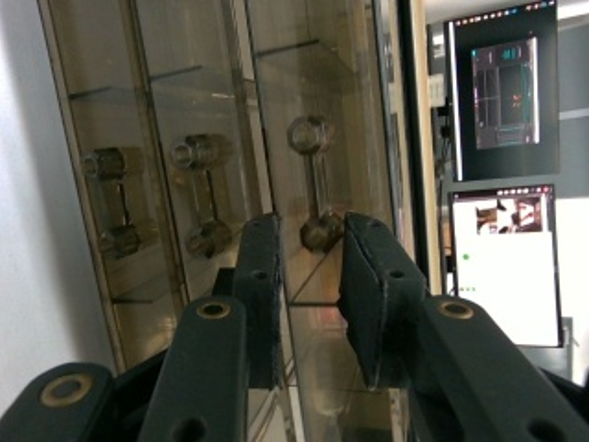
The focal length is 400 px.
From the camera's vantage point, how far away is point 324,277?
0.10 meters

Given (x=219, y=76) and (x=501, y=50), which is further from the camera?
(x=501, y=50)

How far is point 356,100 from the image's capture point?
3.43 inches

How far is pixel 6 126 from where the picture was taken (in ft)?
0.37

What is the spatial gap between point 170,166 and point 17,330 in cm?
6.8

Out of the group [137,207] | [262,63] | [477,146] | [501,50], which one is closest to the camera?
[262,63]

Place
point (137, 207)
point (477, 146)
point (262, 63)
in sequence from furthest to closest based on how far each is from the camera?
point (477, 146) → point (137, 207) → point (262, 63)

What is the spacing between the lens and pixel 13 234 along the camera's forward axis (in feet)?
0.37

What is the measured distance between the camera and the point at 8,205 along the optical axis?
0.366 feet

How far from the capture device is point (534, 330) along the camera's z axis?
168.0 cm

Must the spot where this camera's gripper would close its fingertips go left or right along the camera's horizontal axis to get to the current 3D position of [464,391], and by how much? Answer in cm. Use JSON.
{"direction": "right", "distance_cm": 1.8}

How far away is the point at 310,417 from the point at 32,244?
0.316 feet

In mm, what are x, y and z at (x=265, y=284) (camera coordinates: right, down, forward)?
(-5, 11, 72)

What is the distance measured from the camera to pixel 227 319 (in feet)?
0.20

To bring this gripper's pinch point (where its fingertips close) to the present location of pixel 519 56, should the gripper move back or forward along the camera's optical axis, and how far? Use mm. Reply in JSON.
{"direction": "forward", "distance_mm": 1393}

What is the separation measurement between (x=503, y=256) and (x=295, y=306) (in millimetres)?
1810

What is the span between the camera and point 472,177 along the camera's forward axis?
1.68 m

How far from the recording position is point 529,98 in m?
1.54

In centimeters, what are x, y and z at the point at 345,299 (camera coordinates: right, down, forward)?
(1.2, 1.8, 9.4)

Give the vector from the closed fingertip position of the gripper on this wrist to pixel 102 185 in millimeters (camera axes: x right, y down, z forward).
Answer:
(-62, -17, 6)

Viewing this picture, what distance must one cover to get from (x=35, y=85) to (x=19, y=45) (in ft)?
0.04

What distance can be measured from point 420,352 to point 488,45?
1.74 meters

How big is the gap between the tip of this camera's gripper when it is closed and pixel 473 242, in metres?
1.77

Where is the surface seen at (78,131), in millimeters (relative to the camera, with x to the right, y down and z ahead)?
(-71, -29, 127)

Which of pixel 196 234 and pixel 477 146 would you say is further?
pixel 477 146

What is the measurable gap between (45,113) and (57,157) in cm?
1.4
